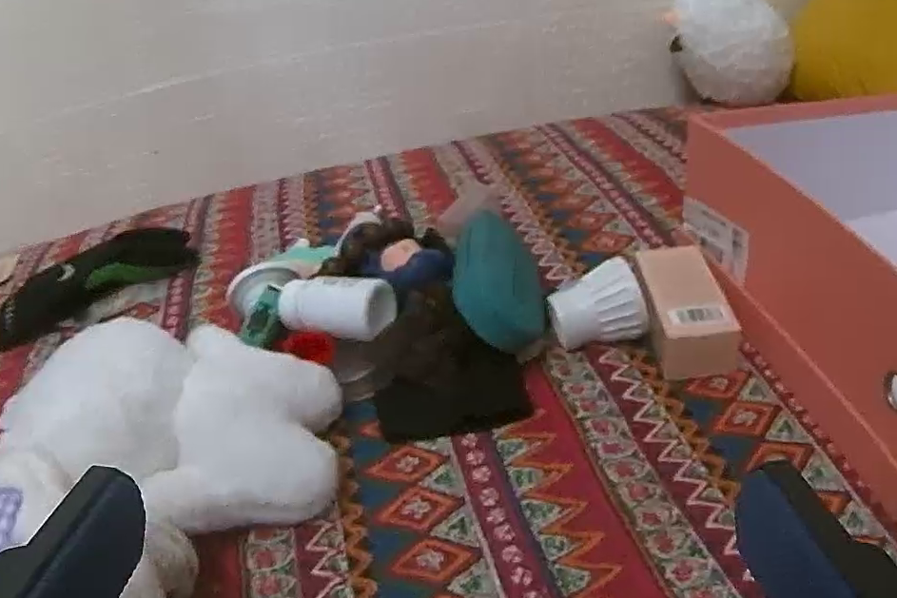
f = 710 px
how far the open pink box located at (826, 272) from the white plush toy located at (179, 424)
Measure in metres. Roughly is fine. 0.39m
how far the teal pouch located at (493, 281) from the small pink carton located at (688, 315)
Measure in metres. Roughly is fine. 0.13m
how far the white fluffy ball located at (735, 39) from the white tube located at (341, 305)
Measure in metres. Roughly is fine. 0.65m
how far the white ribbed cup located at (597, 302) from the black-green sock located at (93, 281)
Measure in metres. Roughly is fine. 0.44m
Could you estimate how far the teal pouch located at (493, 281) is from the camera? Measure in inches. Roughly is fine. 19in
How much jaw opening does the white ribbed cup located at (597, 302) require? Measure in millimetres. 66mm
